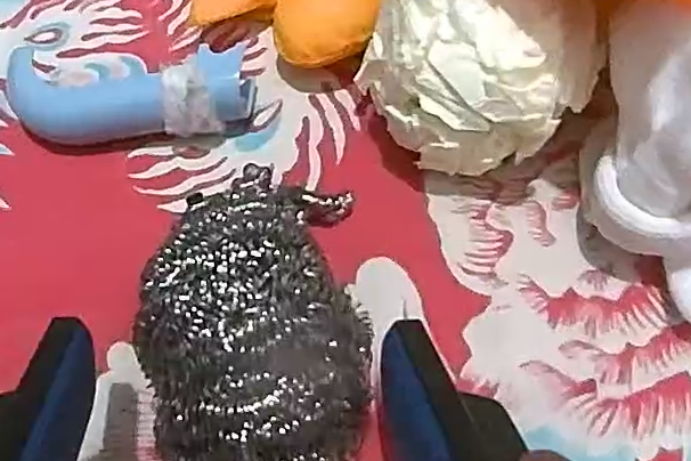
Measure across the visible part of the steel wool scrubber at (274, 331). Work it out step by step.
Physical span ≈ 4.2 cm
Edges: (134, 350), (365, 319)
Apparent span = √((365 − 134)² + (350 − 319)²) = 233 px
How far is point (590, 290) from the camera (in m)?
0.145
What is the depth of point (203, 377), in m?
0.113
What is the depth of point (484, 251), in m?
0.157
